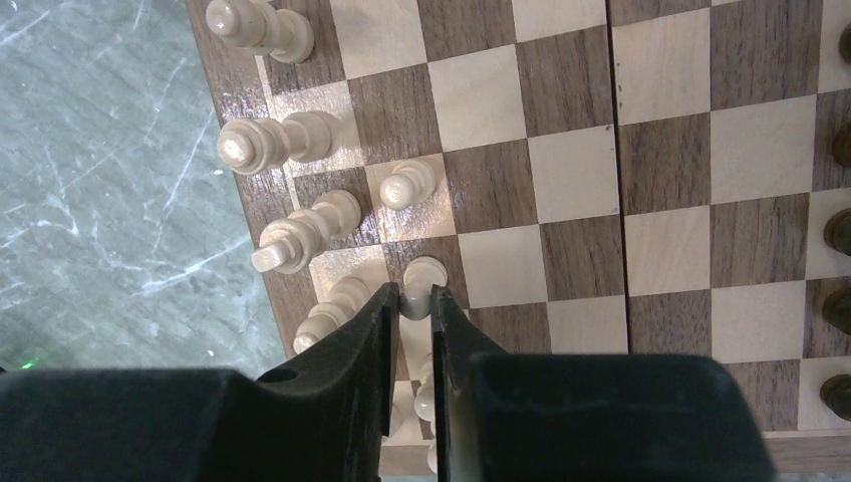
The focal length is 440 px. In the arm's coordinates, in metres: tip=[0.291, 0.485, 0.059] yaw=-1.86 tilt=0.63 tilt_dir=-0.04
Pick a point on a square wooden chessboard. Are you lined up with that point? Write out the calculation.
Square wooden chessboard: pixel (621, 125)
Spot straight below the gripper: (427, 275)
Gap right in the picture ≈ 0.066 m
Gap up in the picture ≈ 0.056 m
Picture right, in the arm's axes = (cos(yaw), sin(yaw)) = (cos(-1.86), sin(-1.86)) = (-0.285, -0.958)
Picture up, in the arm's axes = (-sin(yaw), cos(yaw)) = (0.958, -0.285)
Move = gap right × picture right + gap up × picture up = 0.066 × (-0.285, -0.958) + 0.056 × (0.958, -0.285) = (0.035, -0.079) m
Target = tip + move = (0.291, 0.485) + (0.035, -0.079) = (0.326, 0.406) m
Distance to move = √(0.035² + (-0.079)²) = 0.086 m
Lined up (within 0.02 m)? 0.086 ≥ 0.02, so no
